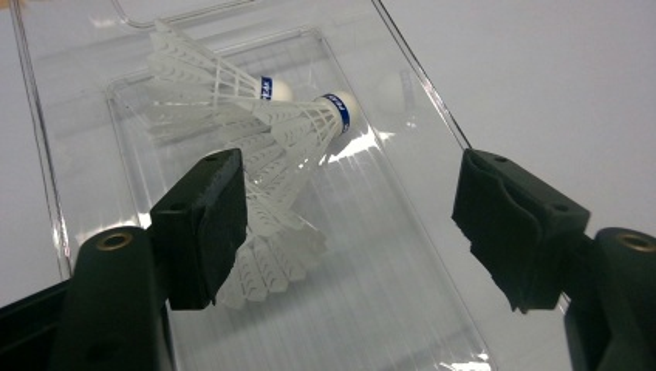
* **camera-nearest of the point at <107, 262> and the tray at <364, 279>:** The point at <107, 262>.
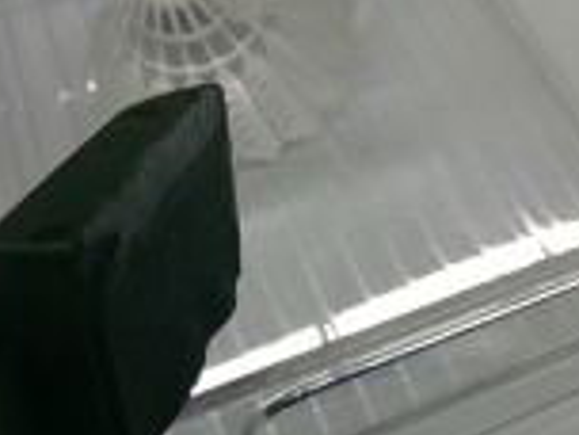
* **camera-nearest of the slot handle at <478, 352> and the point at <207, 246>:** The point at <207, 246>.
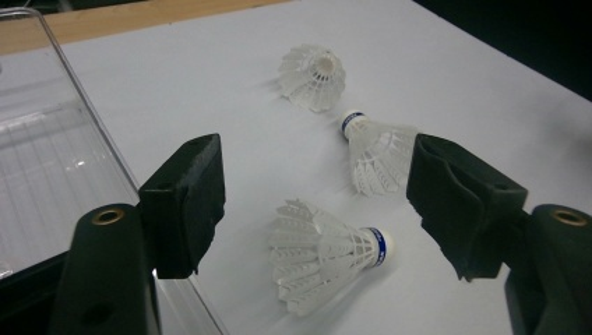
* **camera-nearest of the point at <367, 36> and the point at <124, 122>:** The point at <124, 122>.
